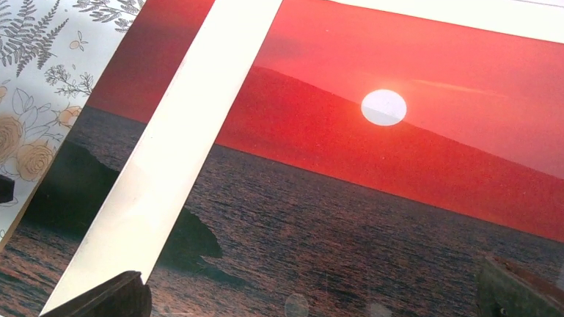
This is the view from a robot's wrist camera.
[INFO] left/right shift for the white border strip at 127,232 (inches; positive means right): -4.0
[INFO] the white border strip at 127,232 forward distance from tips along the tool axis (inches): 3.2
